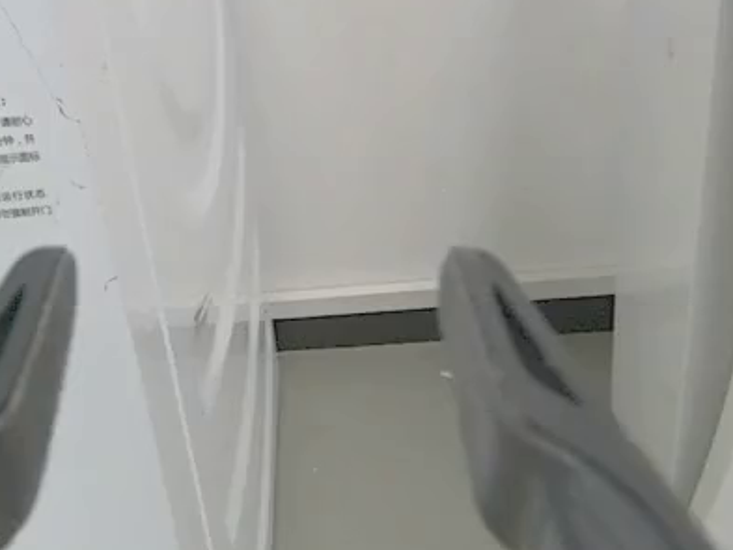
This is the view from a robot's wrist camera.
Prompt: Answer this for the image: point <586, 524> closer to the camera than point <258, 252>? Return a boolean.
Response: true

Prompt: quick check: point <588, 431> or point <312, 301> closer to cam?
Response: point <588, 431>

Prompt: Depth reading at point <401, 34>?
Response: 80.8 centimeters

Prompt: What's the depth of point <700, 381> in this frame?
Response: 62.3 centimeters

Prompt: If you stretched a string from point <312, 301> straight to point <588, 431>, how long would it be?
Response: 86.9 centimeters

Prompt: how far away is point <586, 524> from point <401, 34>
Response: 76.3 centimeters

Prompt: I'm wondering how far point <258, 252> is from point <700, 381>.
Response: 42.9 centimeters

